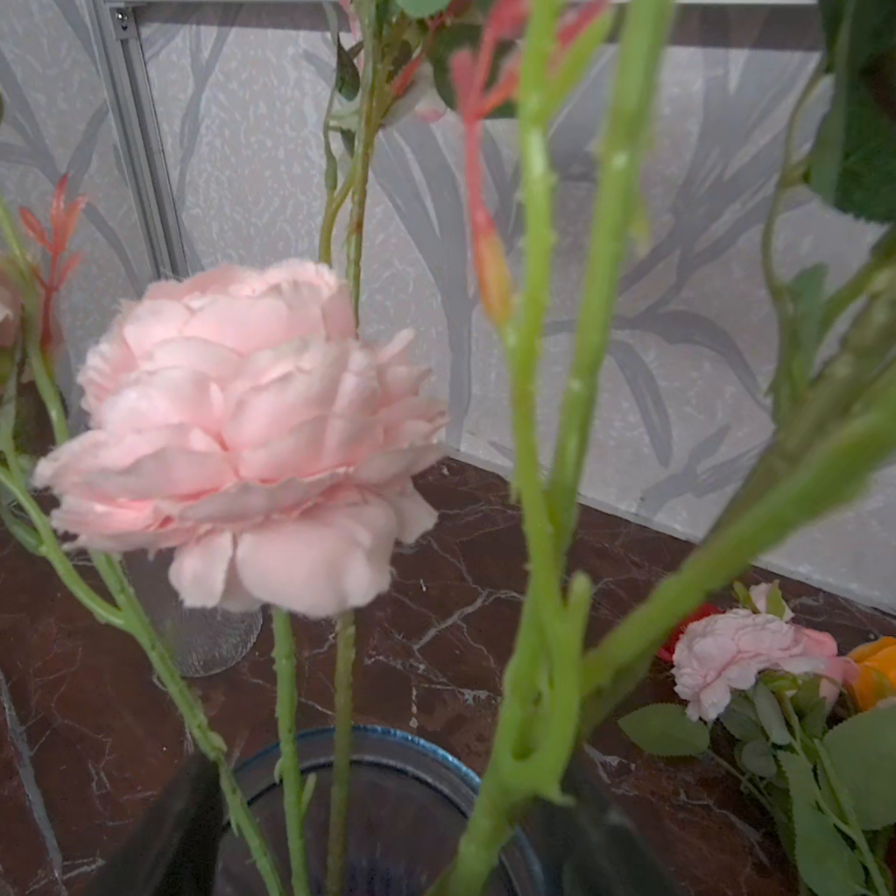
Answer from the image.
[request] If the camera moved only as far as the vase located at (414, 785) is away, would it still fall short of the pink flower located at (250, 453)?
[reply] no
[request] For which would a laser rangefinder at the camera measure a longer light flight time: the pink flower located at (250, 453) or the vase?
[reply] the vase
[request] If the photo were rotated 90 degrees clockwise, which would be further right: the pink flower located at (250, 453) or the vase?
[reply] the pink flower
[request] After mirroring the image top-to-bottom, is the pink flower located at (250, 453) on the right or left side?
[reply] left
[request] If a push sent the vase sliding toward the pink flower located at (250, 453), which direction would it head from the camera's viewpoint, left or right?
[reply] left
